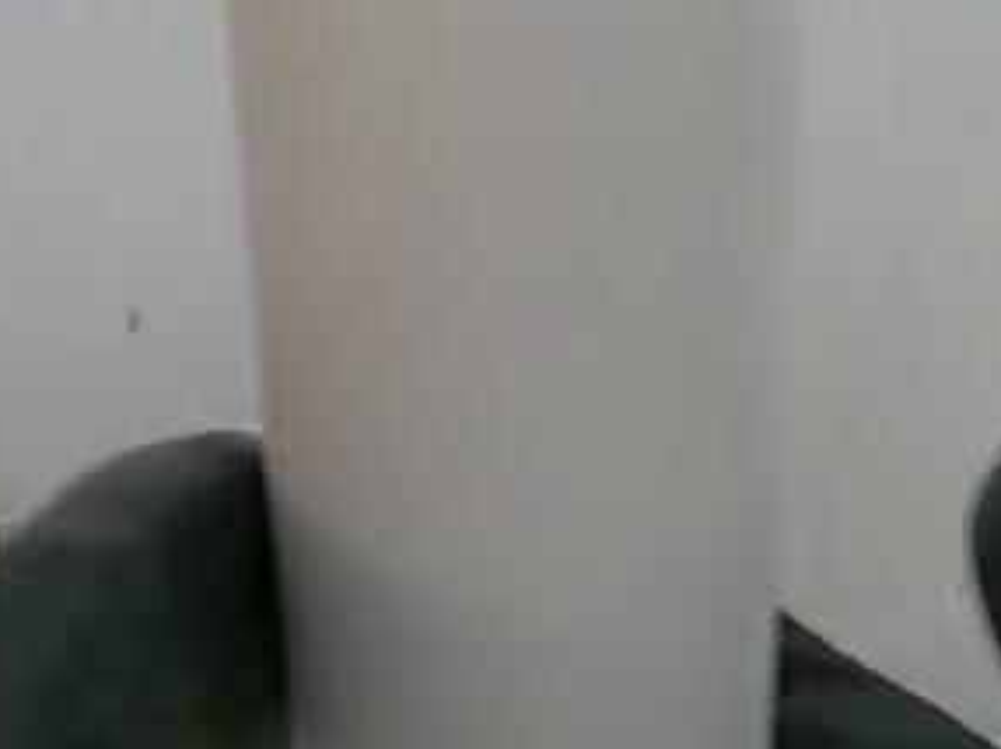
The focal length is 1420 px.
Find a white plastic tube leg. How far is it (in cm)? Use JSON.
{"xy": [498, 278], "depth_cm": 7.6}
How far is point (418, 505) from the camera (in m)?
0.081
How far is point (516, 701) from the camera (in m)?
0.083
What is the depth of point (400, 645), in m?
0.084
